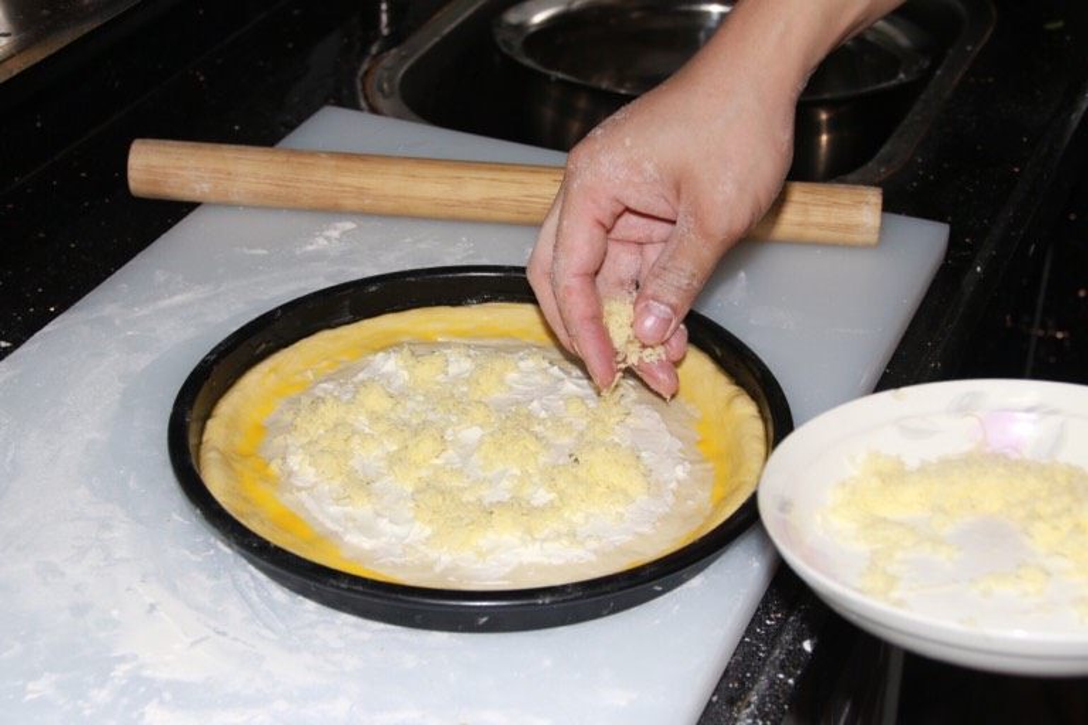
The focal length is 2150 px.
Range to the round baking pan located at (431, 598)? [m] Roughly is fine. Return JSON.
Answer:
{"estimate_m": 0.82}
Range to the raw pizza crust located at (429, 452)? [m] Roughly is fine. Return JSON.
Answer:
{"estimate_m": 0.93}
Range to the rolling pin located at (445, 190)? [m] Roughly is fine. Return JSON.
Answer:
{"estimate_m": 1.09}
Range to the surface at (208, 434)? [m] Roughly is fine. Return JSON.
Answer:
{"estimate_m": 0.94}
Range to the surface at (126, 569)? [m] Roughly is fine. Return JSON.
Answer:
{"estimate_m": 0.89}
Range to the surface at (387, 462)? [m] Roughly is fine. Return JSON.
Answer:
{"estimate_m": 0.94}
